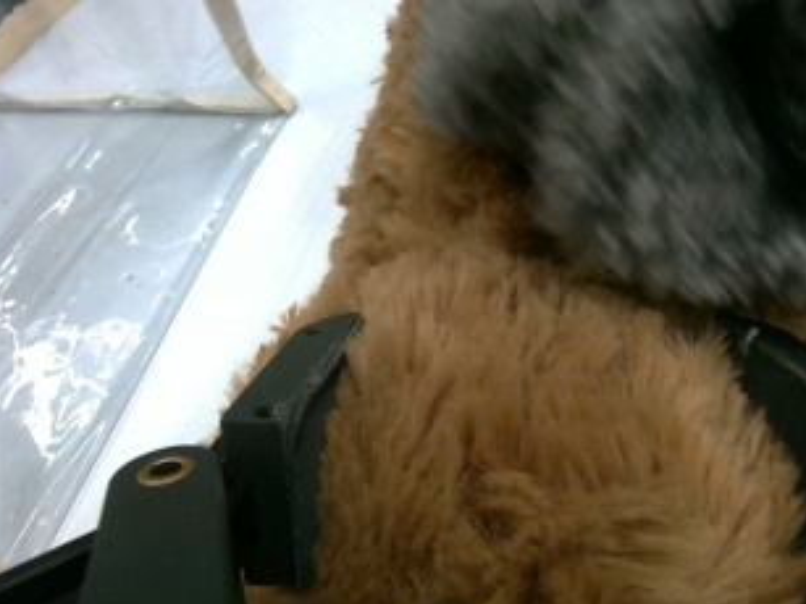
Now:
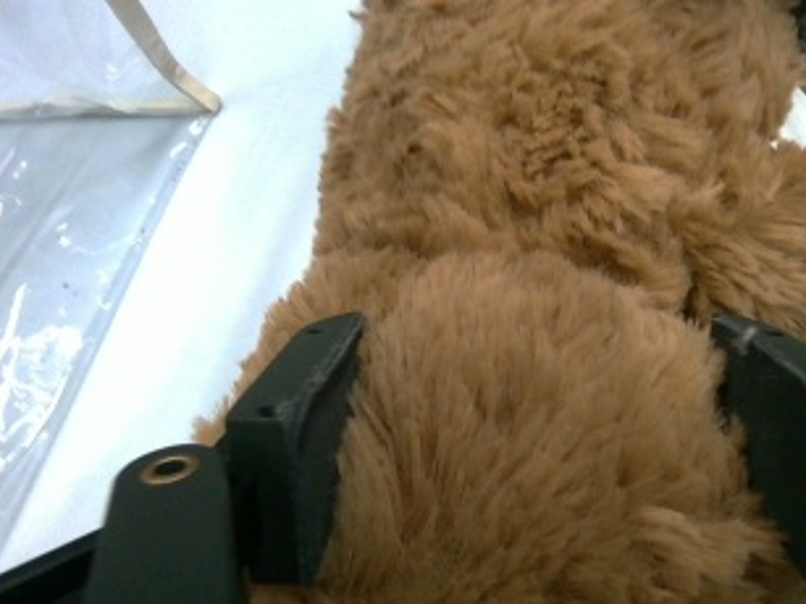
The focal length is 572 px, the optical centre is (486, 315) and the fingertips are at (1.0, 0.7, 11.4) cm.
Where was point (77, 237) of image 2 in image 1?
[144, 231]
